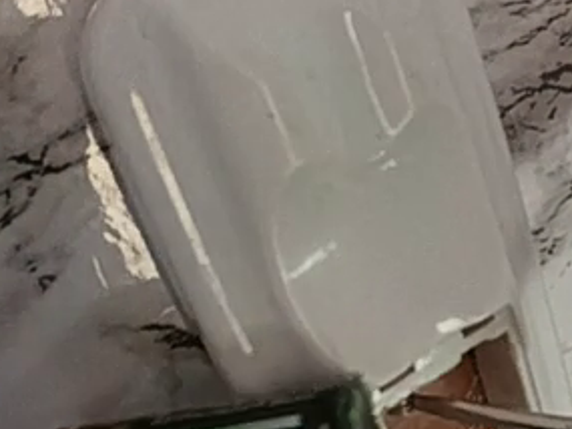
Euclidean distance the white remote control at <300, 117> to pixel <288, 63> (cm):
0.6
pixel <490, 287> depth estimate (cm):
8.3
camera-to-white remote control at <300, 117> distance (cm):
7.3
